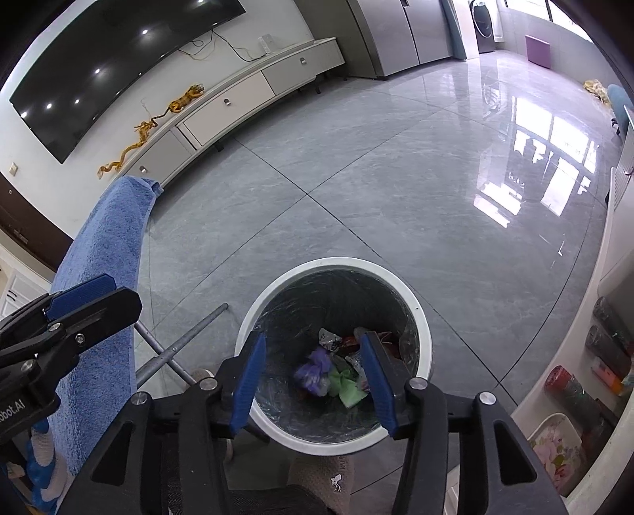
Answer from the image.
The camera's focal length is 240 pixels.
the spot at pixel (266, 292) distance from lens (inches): 13.6
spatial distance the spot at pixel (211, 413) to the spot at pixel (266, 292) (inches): 11.0
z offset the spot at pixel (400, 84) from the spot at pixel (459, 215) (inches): 20.2
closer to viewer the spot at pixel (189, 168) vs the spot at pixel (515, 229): spot at pixel (515, 229)
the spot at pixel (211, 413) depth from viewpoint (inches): 2.7
